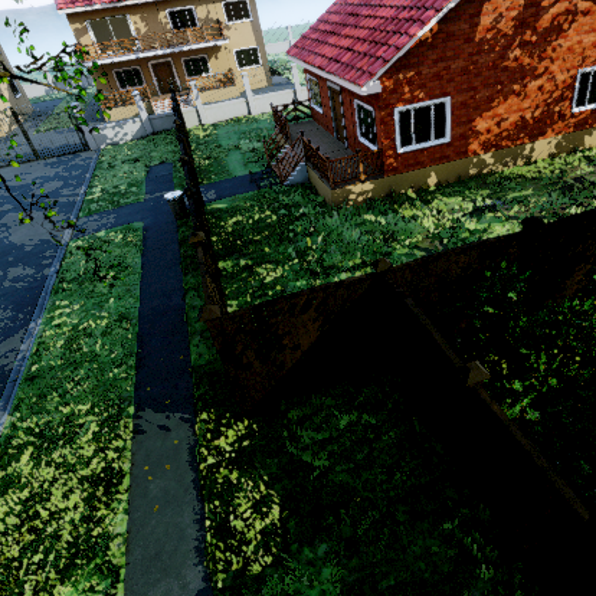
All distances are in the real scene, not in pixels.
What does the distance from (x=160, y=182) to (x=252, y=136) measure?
671cm

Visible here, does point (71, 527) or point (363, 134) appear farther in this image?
point (363, 134)

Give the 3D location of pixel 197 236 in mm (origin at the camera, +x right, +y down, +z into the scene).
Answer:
(-2001, -1216, 10229)

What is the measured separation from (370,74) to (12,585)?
48.4ft

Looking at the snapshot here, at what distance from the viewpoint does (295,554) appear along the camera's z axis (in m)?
6.48

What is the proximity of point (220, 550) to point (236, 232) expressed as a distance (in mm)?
11309

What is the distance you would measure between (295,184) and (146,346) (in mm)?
10161

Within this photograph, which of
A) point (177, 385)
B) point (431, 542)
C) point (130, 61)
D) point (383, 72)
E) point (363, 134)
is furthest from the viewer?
point (130, 61)

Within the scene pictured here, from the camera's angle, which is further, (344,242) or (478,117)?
(478,117)

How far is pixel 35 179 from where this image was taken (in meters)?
27.3

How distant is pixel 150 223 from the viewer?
61.8 ft

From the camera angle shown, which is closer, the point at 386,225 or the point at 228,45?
the point at 386,225

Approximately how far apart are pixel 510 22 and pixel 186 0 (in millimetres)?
29436

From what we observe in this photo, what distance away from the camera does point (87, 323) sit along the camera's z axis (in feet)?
43.9

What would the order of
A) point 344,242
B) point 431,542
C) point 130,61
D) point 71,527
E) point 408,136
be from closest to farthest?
point 431,542 < point 71,527 < point 344,242 < point 408,136 < point 130,61

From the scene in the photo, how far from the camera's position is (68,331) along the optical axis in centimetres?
1335

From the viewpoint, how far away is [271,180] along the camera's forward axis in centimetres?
2028

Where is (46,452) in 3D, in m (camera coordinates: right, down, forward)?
(-4.86, 3.10, 9.57)

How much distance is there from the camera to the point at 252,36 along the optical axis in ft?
128

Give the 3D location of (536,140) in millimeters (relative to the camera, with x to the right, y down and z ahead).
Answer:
(8964, -5859, 16861)

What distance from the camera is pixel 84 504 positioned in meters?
8.26

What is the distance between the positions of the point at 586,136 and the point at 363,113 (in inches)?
347

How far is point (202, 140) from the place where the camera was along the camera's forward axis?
28.1m
